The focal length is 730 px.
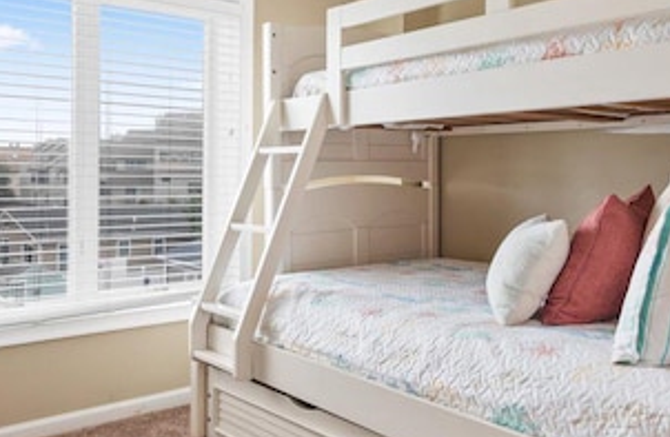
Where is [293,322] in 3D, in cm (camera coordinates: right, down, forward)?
(-15, 36, 256)

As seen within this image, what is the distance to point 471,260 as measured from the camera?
3.62m

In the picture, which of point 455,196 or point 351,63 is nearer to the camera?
point 351,63

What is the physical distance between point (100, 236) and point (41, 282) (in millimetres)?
322

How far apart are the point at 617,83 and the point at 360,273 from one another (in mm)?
1415

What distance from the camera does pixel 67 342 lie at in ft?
9.95

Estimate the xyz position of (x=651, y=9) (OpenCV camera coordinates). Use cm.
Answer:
(77, -51, 182)

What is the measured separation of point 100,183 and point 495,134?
1.85 m

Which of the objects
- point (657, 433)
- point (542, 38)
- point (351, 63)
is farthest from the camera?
point (351, 63)

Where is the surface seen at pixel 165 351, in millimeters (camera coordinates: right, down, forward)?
(-790, 609, 3363)

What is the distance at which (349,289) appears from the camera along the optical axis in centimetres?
265

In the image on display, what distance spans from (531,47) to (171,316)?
2.06 meters

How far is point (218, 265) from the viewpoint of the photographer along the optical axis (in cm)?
290

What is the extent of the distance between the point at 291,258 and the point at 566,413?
1.59m

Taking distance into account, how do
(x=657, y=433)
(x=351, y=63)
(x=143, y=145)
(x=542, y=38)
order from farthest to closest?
(x=143, y=145) → (x=351, y=63) → (x=542, y=38) → (x=657, y=433)

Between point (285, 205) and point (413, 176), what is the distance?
1085 millimetres

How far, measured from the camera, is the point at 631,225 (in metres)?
2.21

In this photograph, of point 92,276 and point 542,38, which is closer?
point 542,38

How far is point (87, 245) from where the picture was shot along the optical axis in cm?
309

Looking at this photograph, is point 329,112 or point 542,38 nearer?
point 542,38

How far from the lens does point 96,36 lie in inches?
120

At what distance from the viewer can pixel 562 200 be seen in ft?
10.9

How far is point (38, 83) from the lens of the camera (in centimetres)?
290
